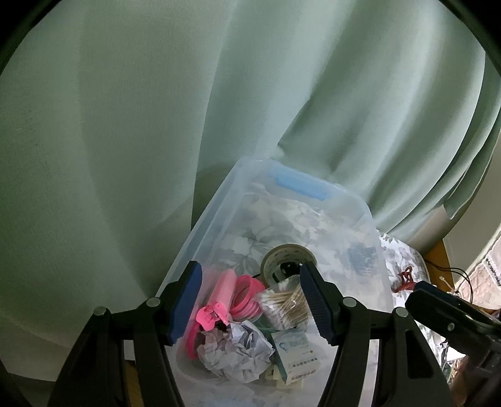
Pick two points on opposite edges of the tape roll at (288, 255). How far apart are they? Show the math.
Actual size ~ 8.3 cm
Edge pixels: (259, 273), (309, 250)
Apparent size = sqrt((309 - 259)**2 + (273 - 250)**2) = 55 px
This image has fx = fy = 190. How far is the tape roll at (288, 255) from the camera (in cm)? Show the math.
Depth = focal length * actual size / apparent size = 190 * 8.3 / 55 = 28.7 cm
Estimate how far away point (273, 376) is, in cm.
18.3
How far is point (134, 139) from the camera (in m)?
0.13
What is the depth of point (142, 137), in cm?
14.1
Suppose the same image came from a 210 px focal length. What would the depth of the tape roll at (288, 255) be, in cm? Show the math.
Depth = focal length * actual size / apparent size = 210 * 8.3 / 55 = 31.7 cm
